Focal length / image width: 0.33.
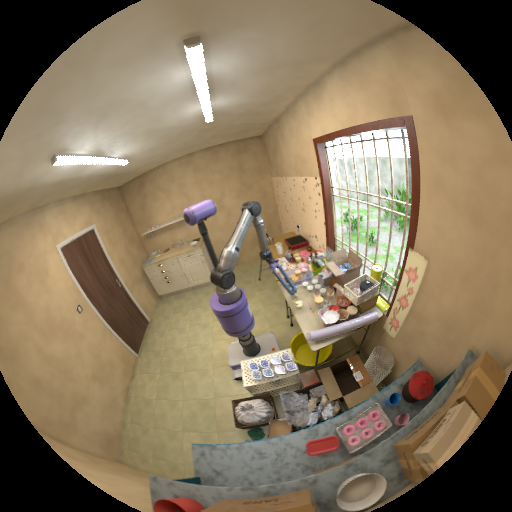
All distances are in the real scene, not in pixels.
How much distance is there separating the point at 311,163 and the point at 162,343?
320.5cm

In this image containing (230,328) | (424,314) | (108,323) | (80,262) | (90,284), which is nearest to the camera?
(424,314)

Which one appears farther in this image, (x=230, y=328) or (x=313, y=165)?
(x=313, y=165)

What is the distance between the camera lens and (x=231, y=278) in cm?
115.7

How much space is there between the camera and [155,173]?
2634 mm

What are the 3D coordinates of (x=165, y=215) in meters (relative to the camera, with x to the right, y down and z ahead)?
(-1.845, -0.826, 3.041)

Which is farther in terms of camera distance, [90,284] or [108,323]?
[108,323]

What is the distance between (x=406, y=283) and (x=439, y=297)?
0.271 m

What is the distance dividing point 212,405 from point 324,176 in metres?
2.632

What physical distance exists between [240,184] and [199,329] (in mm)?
2693

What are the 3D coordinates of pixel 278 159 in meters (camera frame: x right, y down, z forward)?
(0.359, -1.540, 2.381)

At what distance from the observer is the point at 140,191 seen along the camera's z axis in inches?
106.49

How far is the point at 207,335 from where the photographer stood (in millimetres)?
2210

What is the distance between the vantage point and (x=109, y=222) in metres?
2.155

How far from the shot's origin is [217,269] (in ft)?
3.848

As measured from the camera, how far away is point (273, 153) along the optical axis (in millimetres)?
2486

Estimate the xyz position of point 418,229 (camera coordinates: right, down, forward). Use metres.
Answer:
(0.880, -0.144, 0.606)

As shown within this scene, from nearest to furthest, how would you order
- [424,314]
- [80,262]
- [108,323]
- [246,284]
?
[424,314]
[80,262]
[108,323]
[246,284]

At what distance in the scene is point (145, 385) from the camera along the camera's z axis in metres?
1.468

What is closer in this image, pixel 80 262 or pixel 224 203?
pixel 80 262

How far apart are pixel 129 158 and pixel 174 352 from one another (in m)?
2.719

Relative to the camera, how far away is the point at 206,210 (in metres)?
1.099

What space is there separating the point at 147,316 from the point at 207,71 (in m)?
3.573
